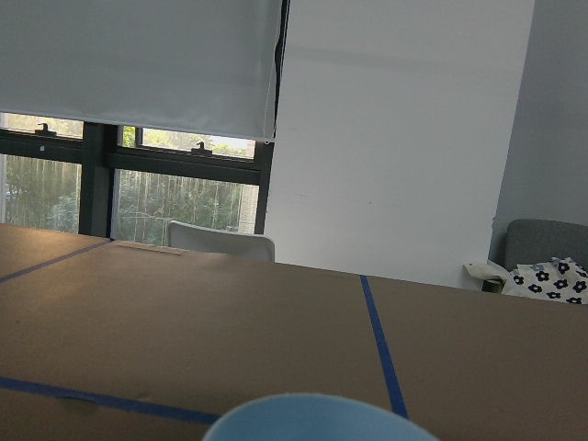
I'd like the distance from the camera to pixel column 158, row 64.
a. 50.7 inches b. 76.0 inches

b.

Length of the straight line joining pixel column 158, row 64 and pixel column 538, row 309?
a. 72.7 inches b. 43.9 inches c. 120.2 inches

a.

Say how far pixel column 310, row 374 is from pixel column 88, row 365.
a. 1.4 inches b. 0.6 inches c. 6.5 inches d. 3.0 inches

c.

